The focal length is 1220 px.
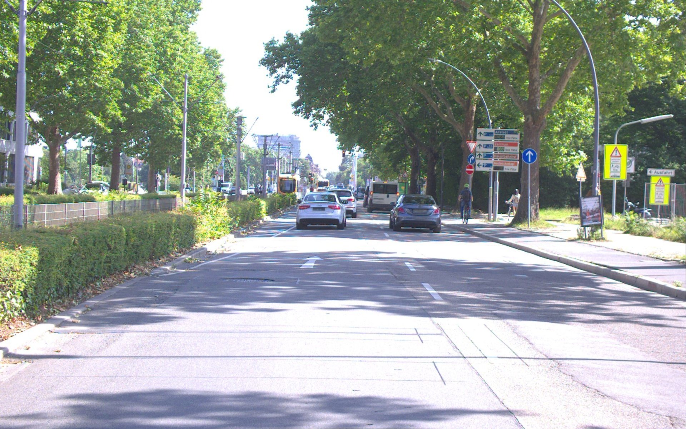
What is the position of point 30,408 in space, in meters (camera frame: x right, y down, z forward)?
(-2.06, 1.30, 8.13)

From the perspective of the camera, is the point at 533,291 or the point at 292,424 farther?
the point at 533,291

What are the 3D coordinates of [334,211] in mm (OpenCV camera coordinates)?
(-212, 51, 44964)

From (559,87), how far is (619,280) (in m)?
38.0

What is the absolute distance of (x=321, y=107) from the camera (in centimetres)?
7950

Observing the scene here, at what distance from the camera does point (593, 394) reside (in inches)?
361

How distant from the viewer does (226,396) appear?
8607 millimetres

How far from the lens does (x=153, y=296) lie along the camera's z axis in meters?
15.5

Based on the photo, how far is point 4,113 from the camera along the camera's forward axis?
74275 millimetres

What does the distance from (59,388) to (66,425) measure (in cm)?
133

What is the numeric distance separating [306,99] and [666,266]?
54916 mm

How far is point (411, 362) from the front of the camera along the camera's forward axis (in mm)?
10545

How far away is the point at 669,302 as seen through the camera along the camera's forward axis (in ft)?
59.0

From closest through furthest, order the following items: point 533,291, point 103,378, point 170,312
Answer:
point 103,378 < point 170,312 < point 533,291

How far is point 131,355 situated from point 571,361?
3902 millimetres

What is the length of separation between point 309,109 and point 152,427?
7124 cm

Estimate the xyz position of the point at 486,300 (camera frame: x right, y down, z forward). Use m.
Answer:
(1.97, 1.20, 16.51)

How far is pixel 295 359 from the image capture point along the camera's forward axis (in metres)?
10.5

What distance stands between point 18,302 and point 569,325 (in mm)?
6055

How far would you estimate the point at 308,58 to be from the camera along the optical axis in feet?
248

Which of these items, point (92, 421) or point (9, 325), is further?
point (9, 325)

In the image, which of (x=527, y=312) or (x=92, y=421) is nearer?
(x=92, y=421)

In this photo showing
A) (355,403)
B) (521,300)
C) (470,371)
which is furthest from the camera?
(521,300)
